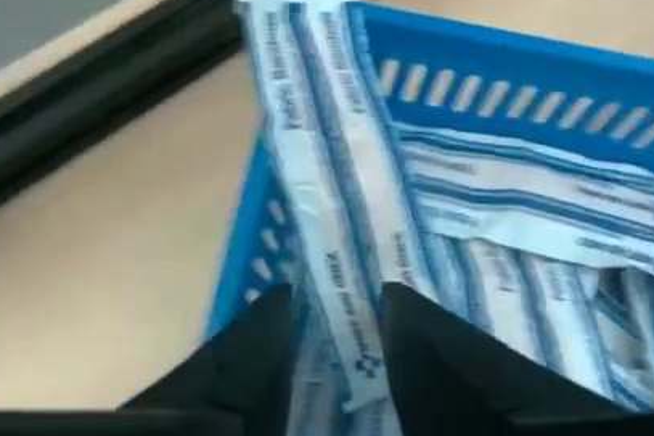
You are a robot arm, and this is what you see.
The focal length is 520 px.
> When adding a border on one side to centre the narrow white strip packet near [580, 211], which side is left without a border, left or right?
left
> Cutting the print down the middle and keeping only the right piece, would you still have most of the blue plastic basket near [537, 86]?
yes
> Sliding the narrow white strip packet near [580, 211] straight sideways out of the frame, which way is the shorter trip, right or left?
right
